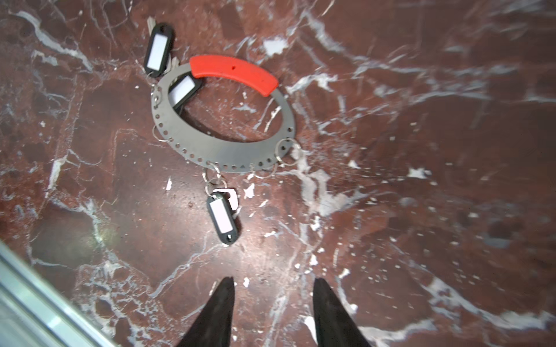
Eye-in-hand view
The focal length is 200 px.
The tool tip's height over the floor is 8.6 centimetres.
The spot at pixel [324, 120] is 0.0 centimetres above the floor.
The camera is 17.6 centimetres above the floor.
